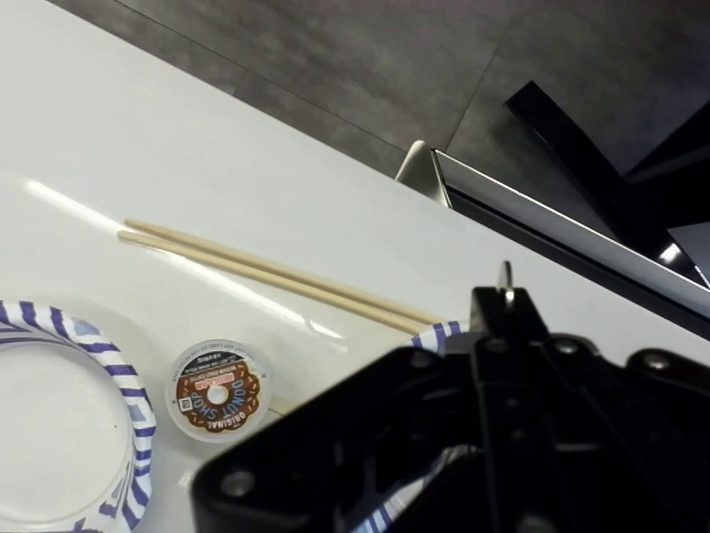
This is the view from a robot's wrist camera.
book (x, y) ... No book in this image.
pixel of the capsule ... column 217, row 391
